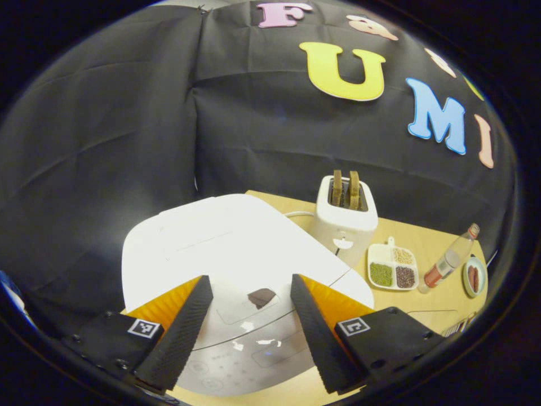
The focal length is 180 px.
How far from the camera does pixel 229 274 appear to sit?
17.5 cm

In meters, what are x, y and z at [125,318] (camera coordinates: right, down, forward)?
(-0.077, 0.074, 0.054)

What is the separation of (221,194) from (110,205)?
552 mm

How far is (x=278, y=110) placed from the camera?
2.038 ft

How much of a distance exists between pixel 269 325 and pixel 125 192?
0.754m

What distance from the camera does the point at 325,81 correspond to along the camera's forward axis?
0.507 metres

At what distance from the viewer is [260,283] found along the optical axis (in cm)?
16.5

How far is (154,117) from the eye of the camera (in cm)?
55.8

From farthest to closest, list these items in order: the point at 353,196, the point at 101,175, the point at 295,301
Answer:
the point at 101,175, the point at 353,196, the point at 295,301

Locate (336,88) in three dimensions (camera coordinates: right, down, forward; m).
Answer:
(0.262, -0.480, 0.512)

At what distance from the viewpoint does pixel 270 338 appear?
109 millimetres

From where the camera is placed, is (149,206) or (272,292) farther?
(149,206)

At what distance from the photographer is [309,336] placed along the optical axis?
0.083 meters

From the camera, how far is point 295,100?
0.584 metres

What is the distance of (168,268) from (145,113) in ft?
2.368

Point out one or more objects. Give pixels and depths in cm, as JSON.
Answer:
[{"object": "white rice cooker", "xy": [229, 248], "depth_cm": 21.0}, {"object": "small dark button", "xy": [261, 296], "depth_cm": 15.1}]

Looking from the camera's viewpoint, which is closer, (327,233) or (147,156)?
(327,233)

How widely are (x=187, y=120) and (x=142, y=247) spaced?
761 mm
